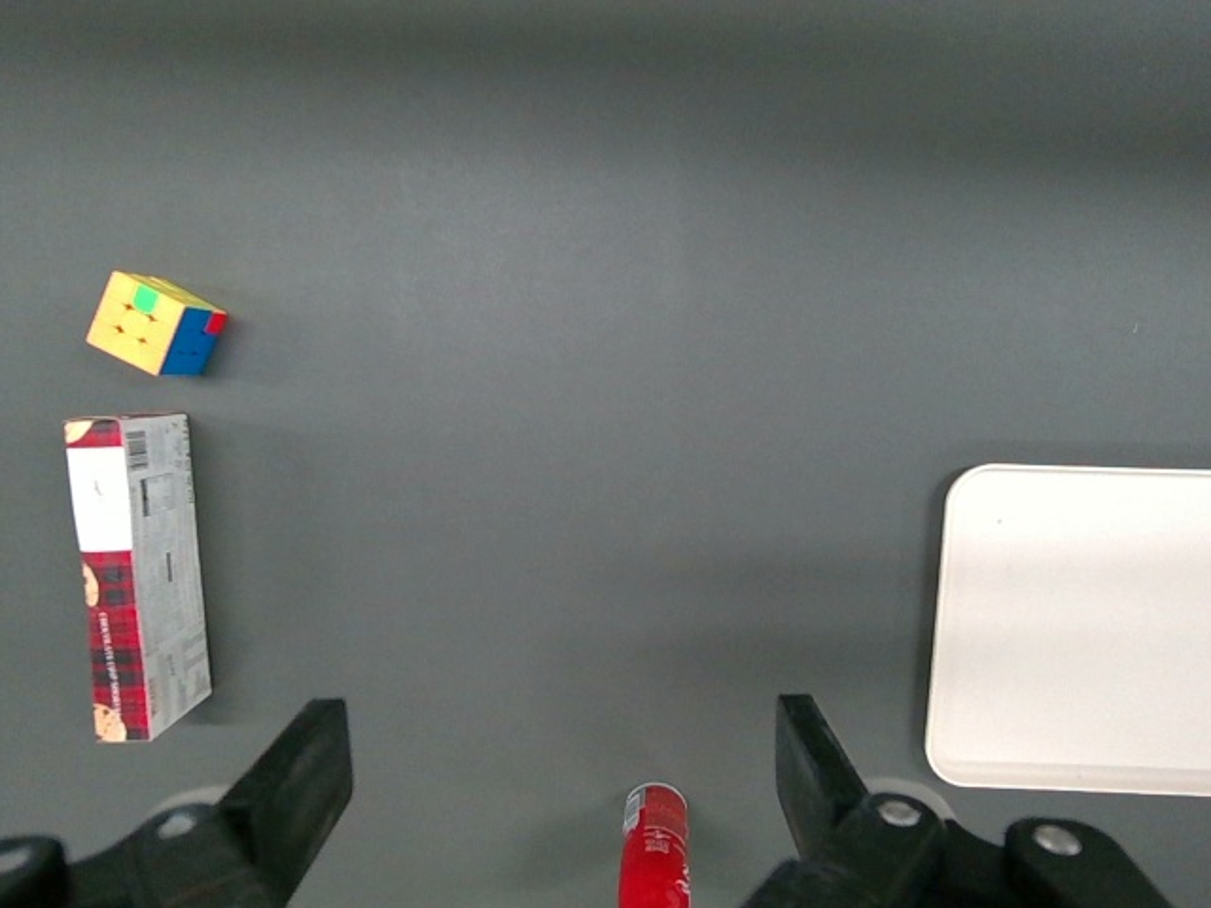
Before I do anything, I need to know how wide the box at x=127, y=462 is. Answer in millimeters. 82 millimeters
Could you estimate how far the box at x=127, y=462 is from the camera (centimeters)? 51.6 centimeters
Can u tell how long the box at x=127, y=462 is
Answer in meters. 0.236 meters
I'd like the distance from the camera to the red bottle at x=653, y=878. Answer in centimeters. 48.0 centimeters
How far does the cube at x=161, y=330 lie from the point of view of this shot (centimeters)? 52.5 centimeters
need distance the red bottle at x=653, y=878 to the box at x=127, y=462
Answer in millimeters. 462 millimeters
